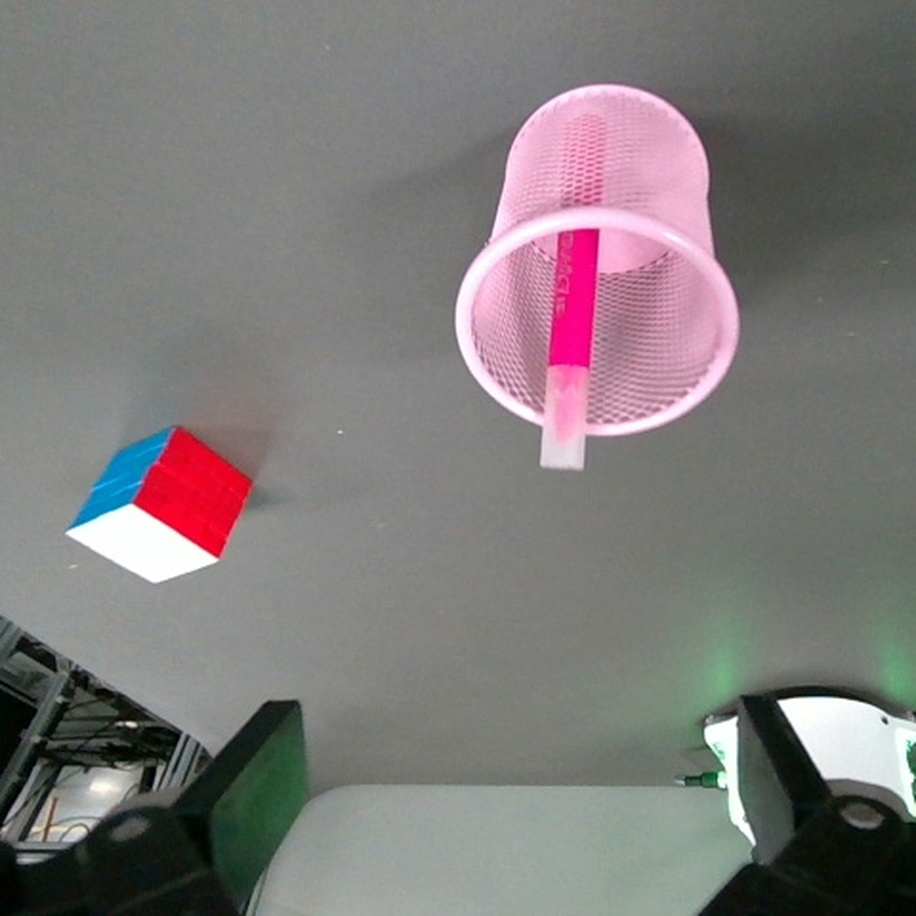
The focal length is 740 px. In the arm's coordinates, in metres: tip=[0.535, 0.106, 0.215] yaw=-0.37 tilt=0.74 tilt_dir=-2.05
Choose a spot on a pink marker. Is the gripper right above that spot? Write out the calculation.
Pink marker: pixel (569, 325)
Spot straight below the gripper: (572, 372)
Error right in the image ≈ -0.002 m
Error up in the image ≈ 0.010 m
Image right, in the arm's axes = (cos(yaw), sin(yaw)) = (cos(-0.37), sin(-0.37)) = (0.932, -0.362)
Image up, in the arm's axes = (-sin(yaw), cos(yaw)) = (0.362, 0.932)
Move = error right × image right + error up × image up = -0.002 × (0.932, -0.362) + 0.010 × (0.362, 0.932) = (0.002, 0.010) m
Target = tip + move = (0.535, 0.106) + (0.002, 0.010) = (0.537, 0.116) m
Length of the move = √(0.002² + 0.010²) = 0.010 m
Lined up (within 0.02 m)? 0.010 < 0.02, so yes
